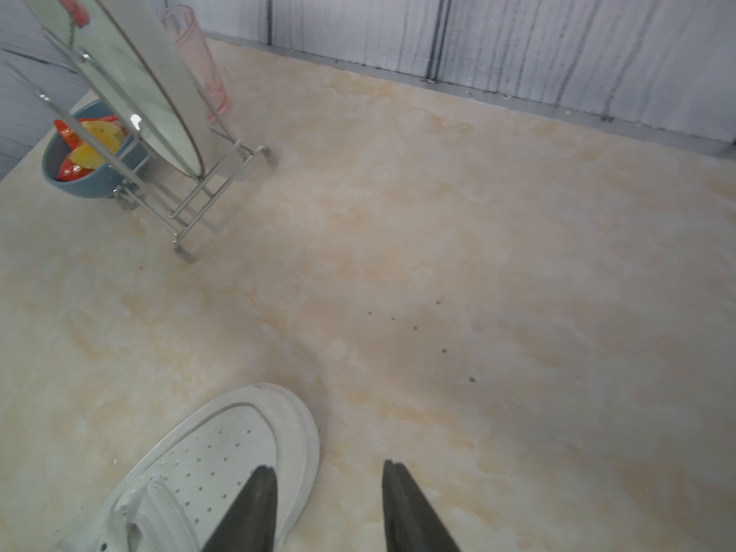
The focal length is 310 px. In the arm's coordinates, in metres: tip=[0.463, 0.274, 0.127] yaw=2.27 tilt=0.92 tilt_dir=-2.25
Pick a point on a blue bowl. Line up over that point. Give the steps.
Blue bowl: pixel (102, 181)
Going straight down, the gripper lands at: (375, 460)
Gap right in the picture ~ -0.255 m
Gap up in the picture ~ 0.229 m
Picture right, in the arm's axes = (cos(yaw), sin(yaw)) = (cos(2.27), sin(2.27)) = (-0.644, 0.765)
Picture up, in the arm's axes = (-sin(yaw), cos(yaw)) = (-0.765, -0.644)
Move = gap right * picture right + gap up * picture up = -0.255 * (-0.644, 0.765) + 0.229 * (-0.765, -0.644) = (-0.011, -0.343) m
New position = tip + move = (0.463, 0.274) + (-0.011, -0.343) = (0.452, -0.069) m
Length of the move = sqrt((-0.011)**2 + (-0.343)**2) = 0.343 m
Lined up already (within 0.02 m)? 0.343 >= 0.02, so no
